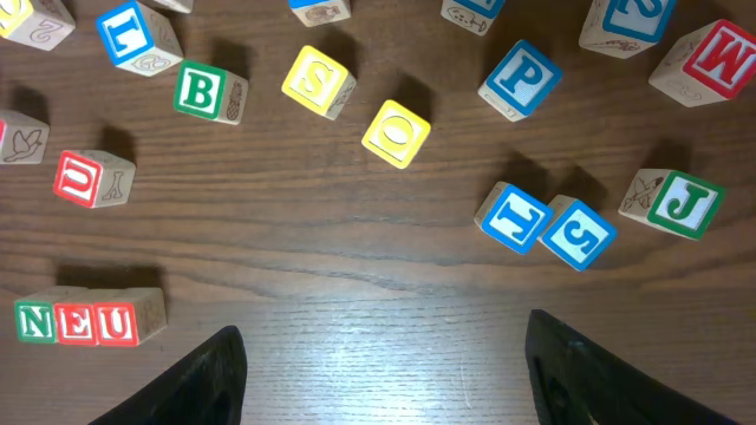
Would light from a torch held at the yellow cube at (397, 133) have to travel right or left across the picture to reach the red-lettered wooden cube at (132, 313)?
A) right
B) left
B)
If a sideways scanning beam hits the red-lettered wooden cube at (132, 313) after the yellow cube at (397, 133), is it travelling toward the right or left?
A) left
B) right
A)
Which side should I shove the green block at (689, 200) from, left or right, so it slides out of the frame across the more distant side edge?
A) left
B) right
B)
